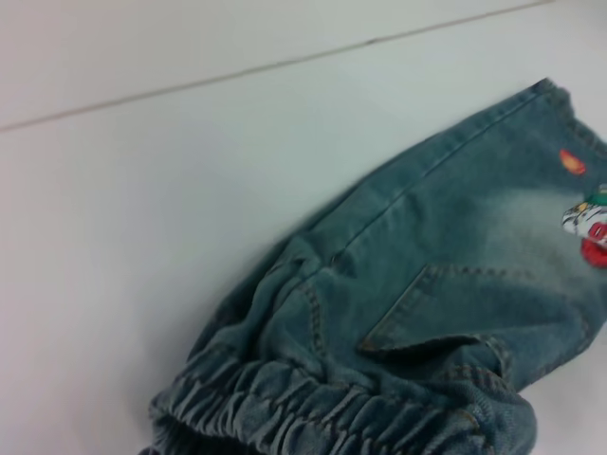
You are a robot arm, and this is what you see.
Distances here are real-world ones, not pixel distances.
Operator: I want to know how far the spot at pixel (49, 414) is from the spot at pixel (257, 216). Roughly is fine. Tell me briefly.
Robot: Approximately 17 cm.
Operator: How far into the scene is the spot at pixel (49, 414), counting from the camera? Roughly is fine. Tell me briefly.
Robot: I'd say 27 cm.
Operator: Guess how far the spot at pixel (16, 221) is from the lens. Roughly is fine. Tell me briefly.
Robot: I'd say 32 cm.
